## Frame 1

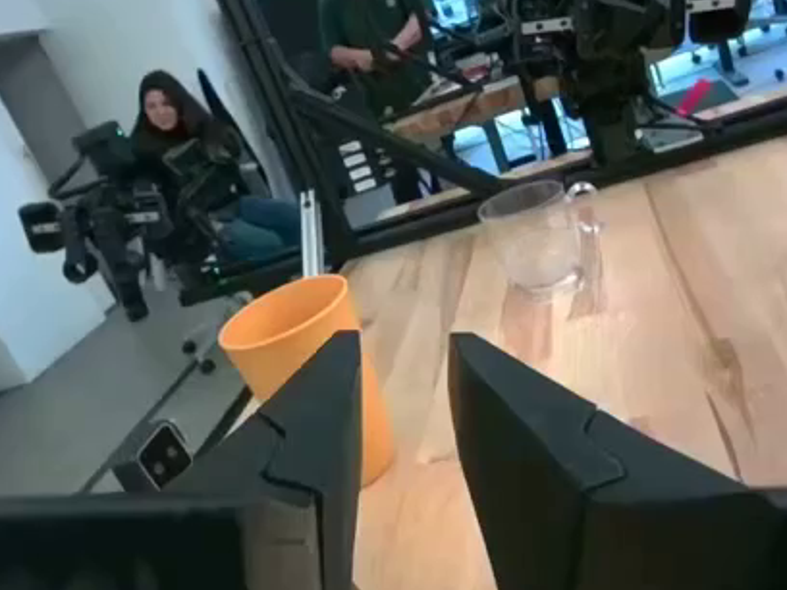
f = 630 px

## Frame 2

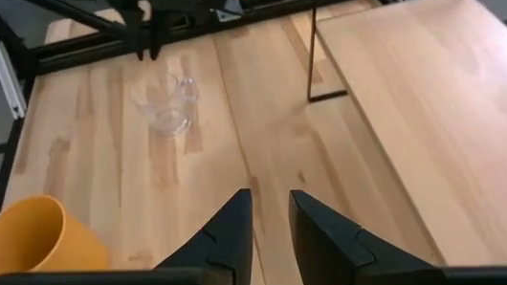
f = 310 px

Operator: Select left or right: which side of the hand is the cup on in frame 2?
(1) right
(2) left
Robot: 2
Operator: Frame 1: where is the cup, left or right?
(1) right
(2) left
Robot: 1
